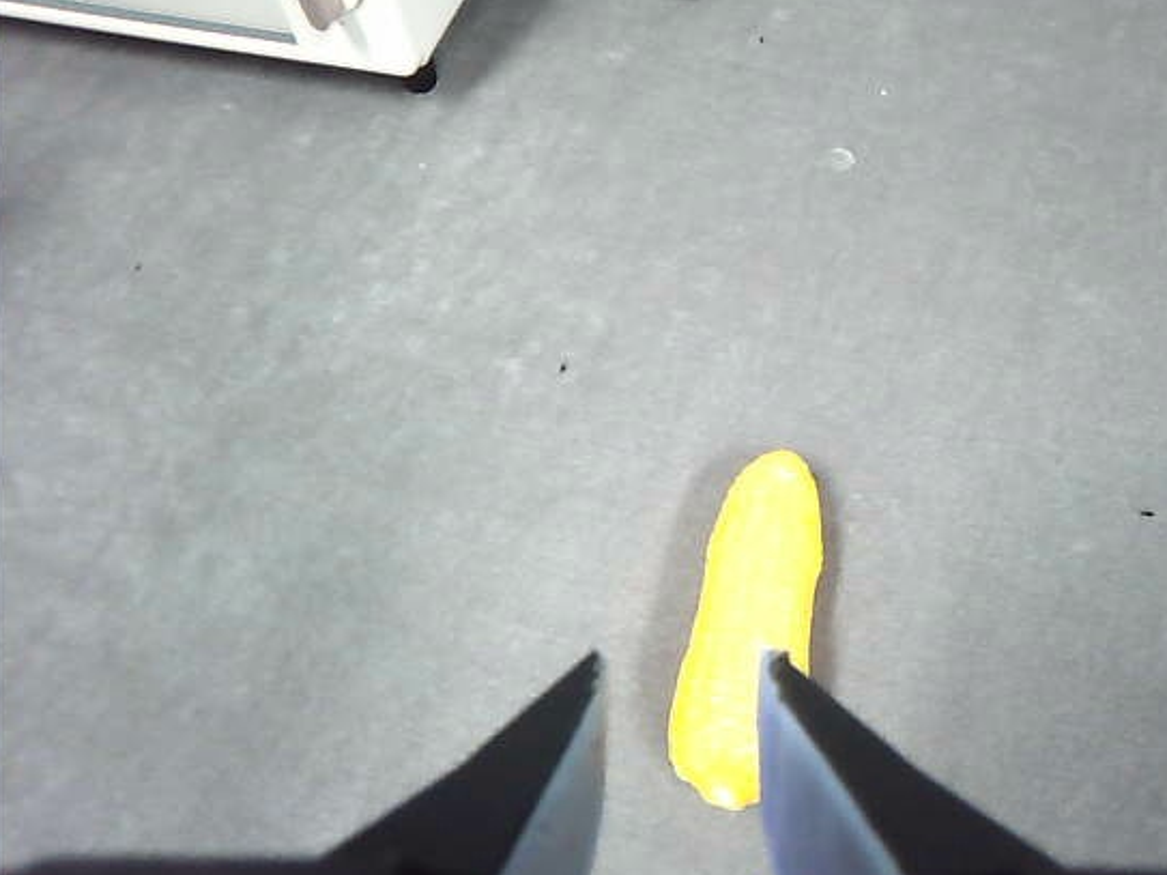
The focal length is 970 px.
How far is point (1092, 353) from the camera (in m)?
0.422
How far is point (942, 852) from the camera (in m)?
0.081
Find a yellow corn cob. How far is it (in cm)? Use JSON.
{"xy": [766, 542], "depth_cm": 33.9}
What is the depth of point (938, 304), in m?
0.438
